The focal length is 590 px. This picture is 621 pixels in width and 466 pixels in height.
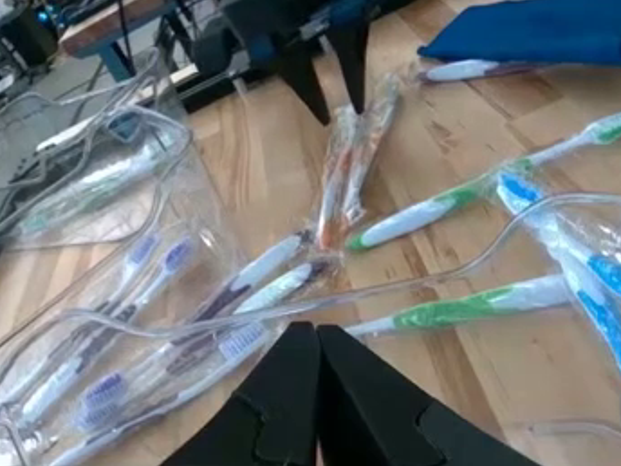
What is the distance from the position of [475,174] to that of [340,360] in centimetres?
32.6

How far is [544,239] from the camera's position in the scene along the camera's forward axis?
0.29 metres

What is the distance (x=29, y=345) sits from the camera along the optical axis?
17.90 inches

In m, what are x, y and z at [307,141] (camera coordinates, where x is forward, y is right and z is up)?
(0.531, -0.004, 0.082)

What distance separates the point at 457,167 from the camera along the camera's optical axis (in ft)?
1.34

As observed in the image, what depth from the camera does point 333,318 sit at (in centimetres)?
34.1

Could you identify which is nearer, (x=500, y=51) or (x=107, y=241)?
(x=500, y=51)

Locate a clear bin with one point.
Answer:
[49, 378]

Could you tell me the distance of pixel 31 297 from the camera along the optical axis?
0.52 metres

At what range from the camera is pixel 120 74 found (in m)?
1.79

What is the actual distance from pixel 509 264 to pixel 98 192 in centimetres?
46.1

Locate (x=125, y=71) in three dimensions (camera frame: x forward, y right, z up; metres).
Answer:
(1.780, -0.573, 0.497)

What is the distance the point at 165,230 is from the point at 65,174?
0.889ft

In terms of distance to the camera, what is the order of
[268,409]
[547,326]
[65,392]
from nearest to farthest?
[268,409], [547,326], [65,392]

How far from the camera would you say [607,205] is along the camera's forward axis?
0.32 metres

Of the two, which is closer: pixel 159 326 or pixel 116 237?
pixel 159 326

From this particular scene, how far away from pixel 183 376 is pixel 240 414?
29.1 cm

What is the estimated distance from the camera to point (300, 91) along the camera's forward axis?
47.1 centimetres
